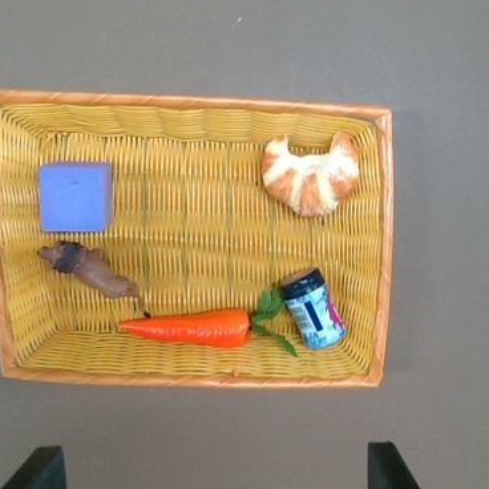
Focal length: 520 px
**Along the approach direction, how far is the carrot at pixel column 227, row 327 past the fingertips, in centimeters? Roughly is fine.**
38

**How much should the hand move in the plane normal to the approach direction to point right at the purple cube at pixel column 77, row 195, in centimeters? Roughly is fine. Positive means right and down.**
(-15, -9)

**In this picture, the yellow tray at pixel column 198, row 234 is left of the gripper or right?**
left

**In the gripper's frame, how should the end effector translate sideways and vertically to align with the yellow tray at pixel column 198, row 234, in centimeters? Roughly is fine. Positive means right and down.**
(-4, -4)

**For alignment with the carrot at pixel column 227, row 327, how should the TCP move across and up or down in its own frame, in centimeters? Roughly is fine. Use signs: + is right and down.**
(-1, 5)

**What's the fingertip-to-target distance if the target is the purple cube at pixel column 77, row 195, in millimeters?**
383

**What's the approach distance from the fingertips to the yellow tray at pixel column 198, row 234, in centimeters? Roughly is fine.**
41

